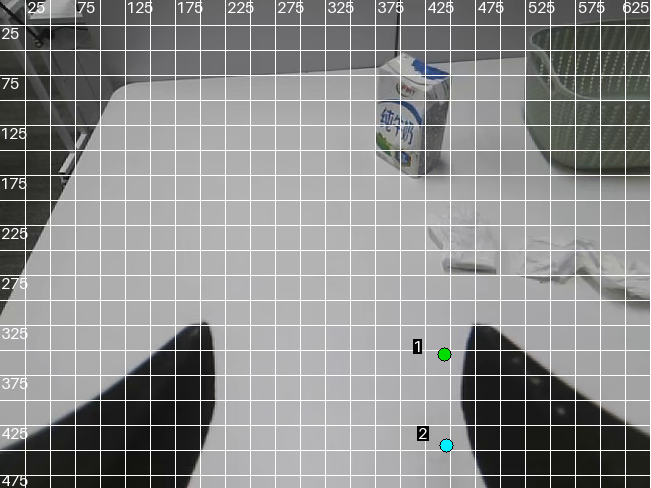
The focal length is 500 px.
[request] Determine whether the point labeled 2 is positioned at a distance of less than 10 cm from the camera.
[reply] no
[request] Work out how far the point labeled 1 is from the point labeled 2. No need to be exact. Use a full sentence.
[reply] The point labeled 1 and the point labeled 2 are 7 cm apart.
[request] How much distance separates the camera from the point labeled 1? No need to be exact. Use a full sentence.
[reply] The z-distance from the camera to the point labeled 1 is 39 cm.
